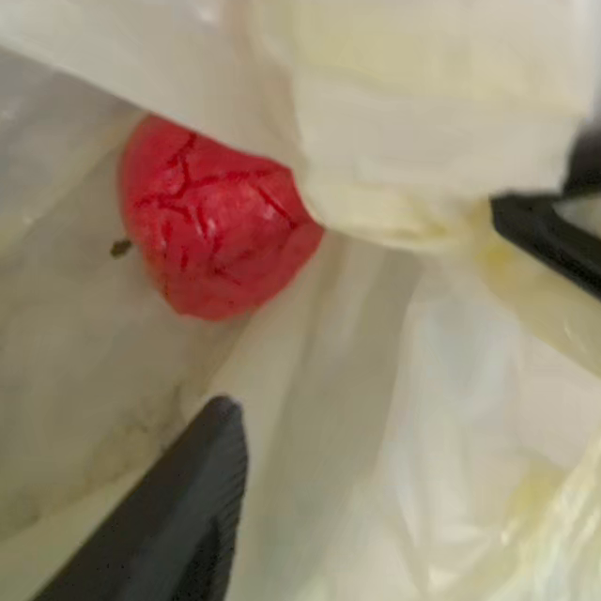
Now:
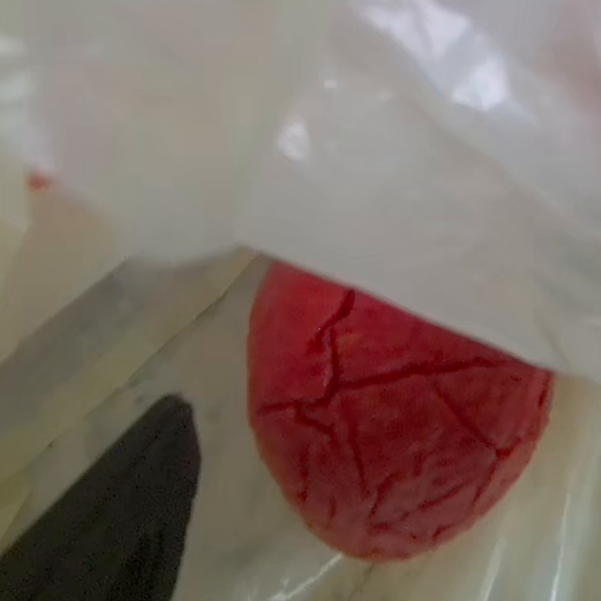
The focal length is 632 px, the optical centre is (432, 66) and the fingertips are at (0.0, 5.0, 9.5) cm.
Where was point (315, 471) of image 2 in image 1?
[174, 237]
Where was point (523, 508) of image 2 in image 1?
[321, 275]
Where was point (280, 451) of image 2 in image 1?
[150, 226]
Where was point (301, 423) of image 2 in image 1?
[164, 207]
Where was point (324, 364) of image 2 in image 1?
[178, 172]
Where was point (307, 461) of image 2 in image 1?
[169, 231]
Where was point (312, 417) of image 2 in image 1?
[172, 203]
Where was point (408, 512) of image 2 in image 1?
[233, 260]
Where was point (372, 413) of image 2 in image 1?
[211, 199]
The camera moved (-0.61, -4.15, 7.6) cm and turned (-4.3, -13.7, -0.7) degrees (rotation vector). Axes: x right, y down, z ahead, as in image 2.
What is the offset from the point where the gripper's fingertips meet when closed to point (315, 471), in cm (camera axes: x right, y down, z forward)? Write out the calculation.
Same point in image 1: (174, 237)
Lens distortion: small
With the camera's turn undone = (174, 237) rotated by (4.3, 13.7, 0.7) degrees = (339, 176)
Parallax in y = 176 - 471 = -295 px
Pixels from centre = 176 - 66 = 110 px
Depth = (focal length * move down - pixels from centre * move ahead) / parallax = (632 * (-4.15) - 110 * 7.6) / (-295) = (-2622.8 - 836) / (-295) = -3458.8 / (-295) = 11.7 cm
Right of the camera ≈ -2.2 cm
Down from the camera ≈ 7.0 cm
From the fingertips = (right, down, depth) - fingertips = (-2.2, 7.0, 11.7) - (0.0, 5.0, 9.5) = (-2.2, 2.0, 2.2) cm
Between the fingers? no
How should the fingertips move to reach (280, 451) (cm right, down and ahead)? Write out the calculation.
Same point in image 1: (150, 226)
Lens distortion: small
With the camera's turn undone = (150, 226) rotated by (4.3, 13.7, 0.7) degrees = (318, 164)
Parallax in y = 164 - 451 = -287 px
Pixels from centre = 164 - 66 = 98 px
Depth = (focal length * move down - pixels from centre * move ahead) / parallax = (632 * (-4.15) - 98 * 7.6) / (-287) = (-2622.8 - 744.8) / (-287) = -3367.6 / (-287) = 11.7 cm
Right of the camera ≈ -2.8 cm
Down from the camera ≈ 6.7 cm
From the fingertips = (right, down, depth) - fingertips = (-2.8, 6.7, 11.7) - (0.0, 5.0, 9.5) = (-2.8, 1.7, 2.2) cm
Between the fingers? no
